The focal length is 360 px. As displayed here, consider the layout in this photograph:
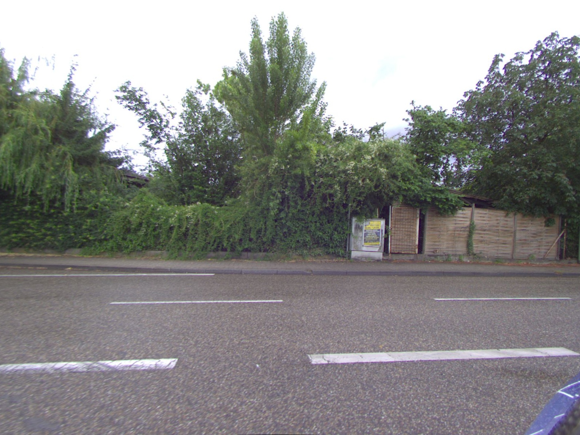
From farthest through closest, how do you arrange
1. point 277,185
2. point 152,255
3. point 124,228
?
1. point 124,228
2. point 152,255
3. point 277,185

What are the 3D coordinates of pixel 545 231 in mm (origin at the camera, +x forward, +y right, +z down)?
(14083, 9770, 502)

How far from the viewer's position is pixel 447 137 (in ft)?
45.1

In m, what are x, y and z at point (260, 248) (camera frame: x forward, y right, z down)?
(12.36, -1.03, 1.04)

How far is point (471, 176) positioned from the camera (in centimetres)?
1724

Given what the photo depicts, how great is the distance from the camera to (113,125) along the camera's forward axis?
38.9ft

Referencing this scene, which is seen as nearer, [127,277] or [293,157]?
[127,277]

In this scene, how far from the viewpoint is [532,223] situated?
1406 centimetres

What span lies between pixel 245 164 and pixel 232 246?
9.13ft

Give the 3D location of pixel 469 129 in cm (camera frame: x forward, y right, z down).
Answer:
(1530, 752, -355)

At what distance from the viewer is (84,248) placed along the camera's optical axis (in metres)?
12.6

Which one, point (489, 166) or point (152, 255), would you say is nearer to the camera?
point (152, 255)

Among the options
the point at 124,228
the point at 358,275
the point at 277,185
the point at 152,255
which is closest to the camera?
the point at 358,275

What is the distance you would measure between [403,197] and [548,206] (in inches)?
230

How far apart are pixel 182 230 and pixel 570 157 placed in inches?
565

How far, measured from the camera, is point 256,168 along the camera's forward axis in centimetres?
1357

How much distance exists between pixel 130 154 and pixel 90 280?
264 inches

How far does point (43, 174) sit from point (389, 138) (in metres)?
11.8

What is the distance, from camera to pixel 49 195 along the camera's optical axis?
12.0 metres

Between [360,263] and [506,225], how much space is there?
641 centimetres

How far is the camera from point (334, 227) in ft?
40.9

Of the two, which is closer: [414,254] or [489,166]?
[414,254]

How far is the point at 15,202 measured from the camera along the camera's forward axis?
40.5 feet
